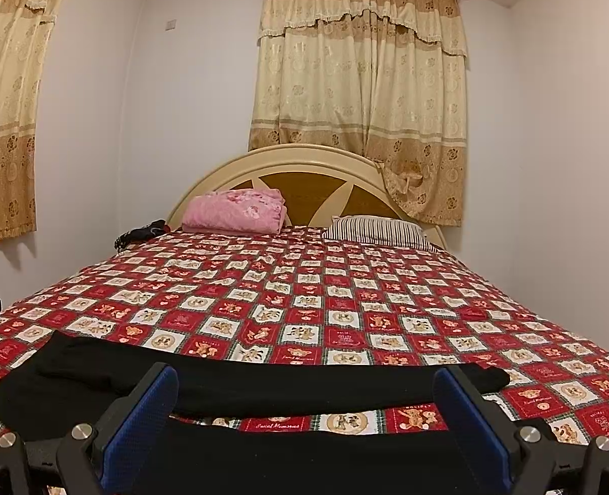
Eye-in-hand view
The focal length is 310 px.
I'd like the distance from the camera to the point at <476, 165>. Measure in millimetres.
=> about 1874 millimetres
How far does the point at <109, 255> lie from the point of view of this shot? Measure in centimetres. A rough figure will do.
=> about 207 centimetres
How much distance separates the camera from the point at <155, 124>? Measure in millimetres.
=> about 2033 millimetres
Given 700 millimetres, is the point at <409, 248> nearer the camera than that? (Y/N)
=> N
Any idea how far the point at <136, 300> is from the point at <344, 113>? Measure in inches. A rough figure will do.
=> about 69 inches
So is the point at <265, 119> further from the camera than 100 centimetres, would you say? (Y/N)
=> Y
